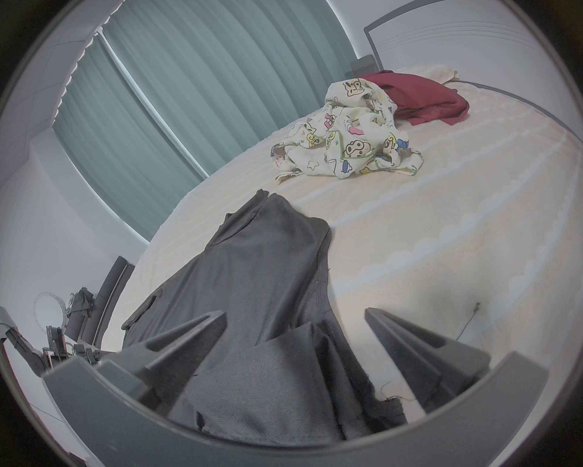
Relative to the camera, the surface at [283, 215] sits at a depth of 201 mm.
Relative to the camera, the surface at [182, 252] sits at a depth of 384 mm.
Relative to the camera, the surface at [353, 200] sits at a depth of 194 mm.
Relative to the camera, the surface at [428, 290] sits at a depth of 94 mm.
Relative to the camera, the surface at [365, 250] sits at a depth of 145 mm.
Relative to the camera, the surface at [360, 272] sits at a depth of 134 mm.
